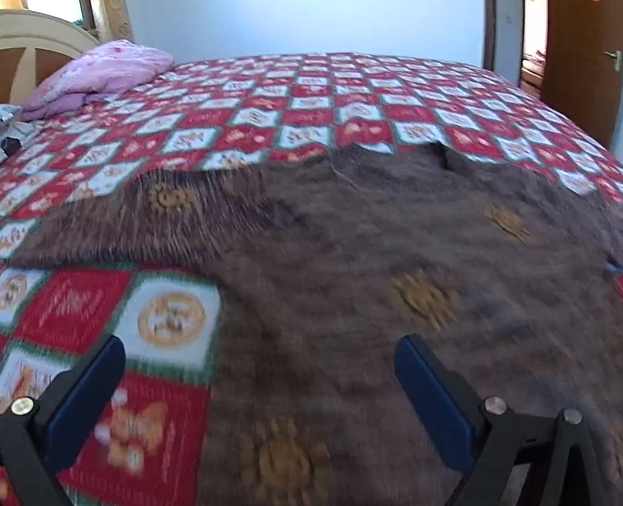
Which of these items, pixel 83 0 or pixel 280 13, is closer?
pixel 83 0

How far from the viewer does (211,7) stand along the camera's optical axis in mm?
1647

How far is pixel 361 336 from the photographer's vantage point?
210mm

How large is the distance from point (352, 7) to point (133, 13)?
57.41 inches

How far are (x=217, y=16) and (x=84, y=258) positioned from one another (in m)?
2.207

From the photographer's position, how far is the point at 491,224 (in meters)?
0.288

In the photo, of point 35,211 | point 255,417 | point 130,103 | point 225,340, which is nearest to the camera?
point 255,417

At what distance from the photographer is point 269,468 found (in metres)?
0.148

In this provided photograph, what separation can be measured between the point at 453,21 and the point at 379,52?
65.7 centimetres

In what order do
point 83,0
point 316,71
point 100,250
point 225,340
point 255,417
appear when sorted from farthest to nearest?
1. point 83,0
2. point 316,71
3. point 100,250
4. point 225,340
5. point 255,417

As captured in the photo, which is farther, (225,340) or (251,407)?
(225,340)

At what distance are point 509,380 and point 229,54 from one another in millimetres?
2358

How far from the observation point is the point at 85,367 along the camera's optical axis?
0.074m

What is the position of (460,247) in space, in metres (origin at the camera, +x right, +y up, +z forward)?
(0.132, 0.004, 0.263)

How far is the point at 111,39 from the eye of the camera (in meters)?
1.203

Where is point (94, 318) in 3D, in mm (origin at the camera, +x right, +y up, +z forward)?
(-167, -54, 208)

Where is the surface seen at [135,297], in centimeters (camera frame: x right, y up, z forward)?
(-14.0, -3.7, 23.0)

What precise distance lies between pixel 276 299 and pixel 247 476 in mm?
124

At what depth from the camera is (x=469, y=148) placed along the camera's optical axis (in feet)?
1.457

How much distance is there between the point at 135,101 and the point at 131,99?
5.8 cm

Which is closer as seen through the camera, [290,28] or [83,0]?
[83,0]

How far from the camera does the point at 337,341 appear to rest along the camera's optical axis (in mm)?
207

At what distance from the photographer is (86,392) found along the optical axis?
0.070 metres
